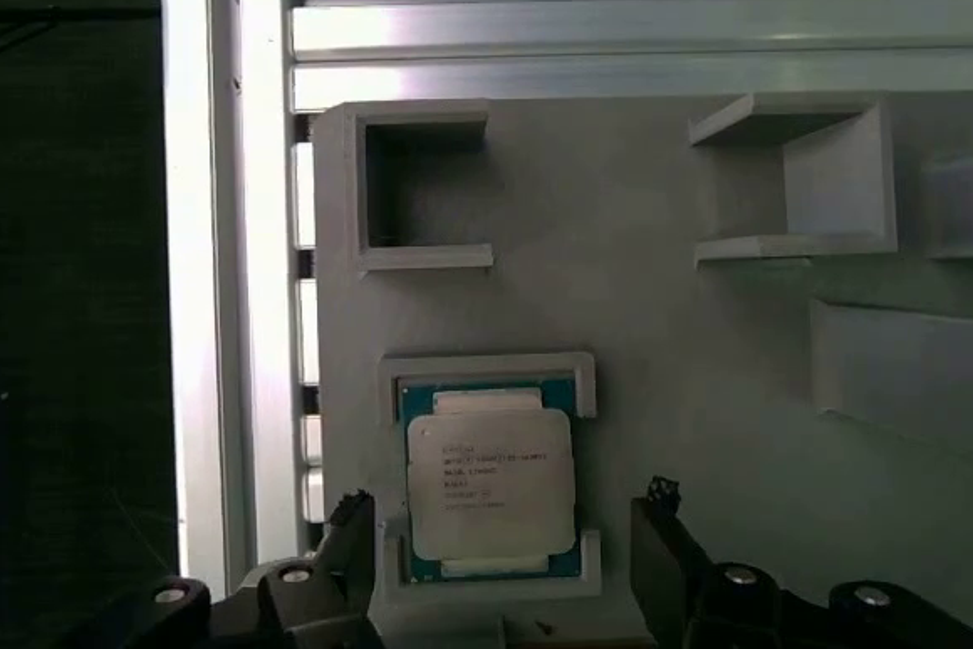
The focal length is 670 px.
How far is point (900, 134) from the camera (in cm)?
19.2
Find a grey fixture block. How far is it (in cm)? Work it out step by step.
Position in the image: (906, 373)
Endpoints: (901, 433), (914, 314)
Apparent span = √((914 − 901)² + (433 − 314)²) = 120 px
Actual span ≈ 2.9 cm
Distance = focal length × actual span ÷ apparent span = 670 × 2.9 ÷ 120 = 16.2 cm
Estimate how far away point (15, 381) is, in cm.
101.6
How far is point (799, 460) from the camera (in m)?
0.190
